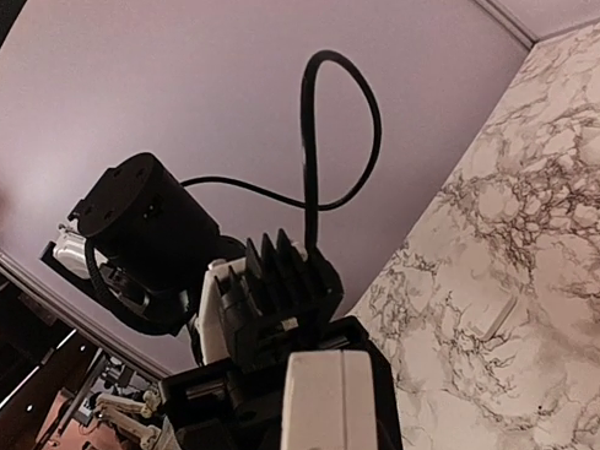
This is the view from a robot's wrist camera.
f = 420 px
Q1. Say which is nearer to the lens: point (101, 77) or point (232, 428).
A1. Point (232, 428)

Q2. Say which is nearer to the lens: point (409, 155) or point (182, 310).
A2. Point (182, 310)

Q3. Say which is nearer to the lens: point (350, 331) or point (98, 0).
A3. Point (350, 331)

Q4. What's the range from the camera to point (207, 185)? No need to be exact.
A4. 773 mm

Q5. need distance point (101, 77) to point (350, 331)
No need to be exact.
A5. 751 mm

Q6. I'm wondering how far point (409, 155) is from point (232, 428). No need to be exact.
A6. 690 mm

